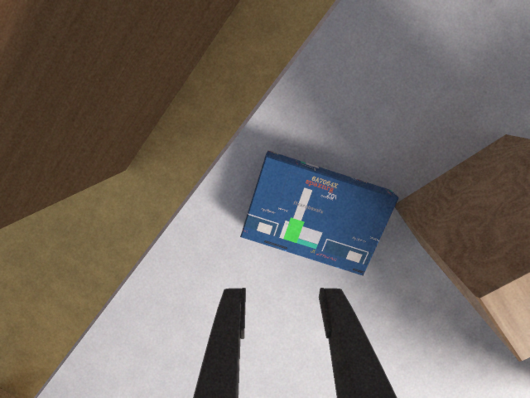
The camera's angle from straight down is 18°.
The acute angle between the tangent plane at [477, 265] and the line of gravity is 0°.
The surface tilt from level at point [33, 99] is 90°.
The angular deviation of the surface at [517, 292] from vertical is 90°.
